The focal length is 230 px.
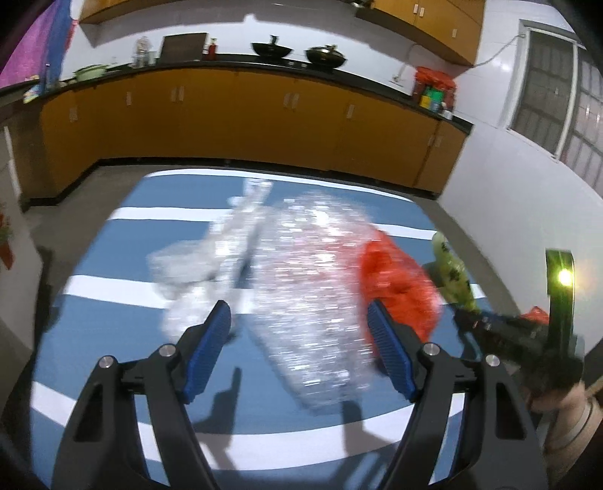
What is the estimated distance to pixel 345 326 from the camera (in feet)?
0.549

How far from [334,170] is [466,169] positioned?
47.26 inches

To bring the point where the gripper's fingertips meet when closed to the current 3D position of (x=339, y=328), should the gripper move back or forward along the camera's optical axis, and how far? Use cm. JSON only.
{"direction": "forward", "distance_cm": 3.6}

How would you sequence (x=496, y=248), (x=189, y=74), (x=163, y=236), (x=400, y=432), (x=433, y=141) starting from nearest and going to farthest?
1. (x=400, y=432)
2. (x=163, y=236)
3. (x=189, y=74)
4. (x=496, y=248)
5. (x=433, y=141)

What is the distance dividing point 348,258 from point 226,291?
4.26 inches

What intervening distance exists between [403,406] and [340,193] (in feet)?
1.159

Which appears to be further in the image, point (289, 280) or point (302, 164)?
point (302, 164)

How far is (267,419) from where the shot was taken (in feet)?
0.418

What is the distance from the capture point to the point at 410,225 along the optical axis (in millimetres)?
380

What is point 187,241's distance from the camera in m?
0.243

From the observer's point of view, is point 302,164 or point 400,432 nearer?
point 400,432

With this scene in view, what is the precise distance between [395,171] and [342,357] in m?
1.862

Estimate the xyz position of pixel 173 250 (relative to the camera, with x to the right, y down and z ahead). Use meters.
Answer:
(-0.120, 0.004, 0.197)

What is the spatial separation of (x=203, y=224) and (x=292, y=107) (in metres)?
1.373

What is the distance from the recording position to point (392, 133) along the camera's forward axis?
1494 mm

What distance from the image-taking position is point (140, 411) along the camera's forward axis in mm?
103

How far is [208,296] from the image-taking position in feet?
0.561

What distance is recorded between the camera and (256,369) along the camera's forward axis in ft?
0.514

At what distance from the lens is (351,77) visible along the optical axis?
160.7 cm

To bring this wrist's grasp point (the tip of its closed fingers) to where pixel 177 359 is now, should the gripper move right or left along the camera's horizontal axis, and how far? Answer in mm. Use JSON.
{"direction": "left", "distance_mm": 42}

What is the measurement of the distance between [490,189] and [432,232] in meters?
1.616

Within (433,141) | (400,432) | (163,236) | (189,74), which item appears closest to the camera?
(400,432)

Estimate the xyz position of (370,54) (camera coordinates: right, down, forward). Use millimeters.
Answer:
(625, -1720, 1464)

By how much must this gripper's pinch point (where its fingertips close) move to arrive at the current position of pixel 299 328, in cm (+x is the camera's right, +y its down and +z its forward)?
(-0.1, 2.7, 3.5)

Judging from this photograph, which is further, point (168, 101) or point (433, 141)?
point (433, 141)

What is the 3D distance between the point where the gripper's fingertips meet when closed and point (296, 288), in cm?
6.1

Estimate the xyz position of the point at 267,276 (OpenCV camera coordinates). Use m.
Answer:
(-0.029, 0.026, 0.202)
